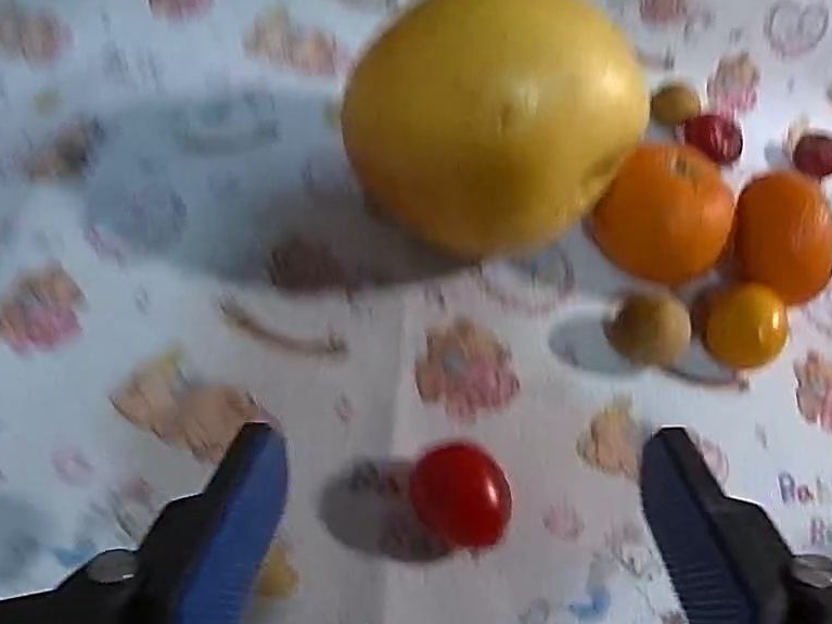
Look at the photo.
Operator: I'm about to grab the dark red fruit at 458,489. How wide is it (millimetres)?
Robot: about 24 millimetres
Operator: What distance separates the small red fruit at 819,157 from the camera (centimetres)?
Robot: about 28.1 centimetres
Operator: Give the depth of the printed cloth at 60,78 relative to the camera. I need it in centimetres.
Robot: about 24.8 centimetres
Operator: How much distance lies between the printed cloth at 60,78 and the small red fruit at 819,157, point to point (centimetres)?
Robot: about 34.9 centimetres
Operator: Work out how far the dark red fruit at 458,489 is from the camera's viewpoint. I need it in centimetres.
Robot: about 15.0 centimetres
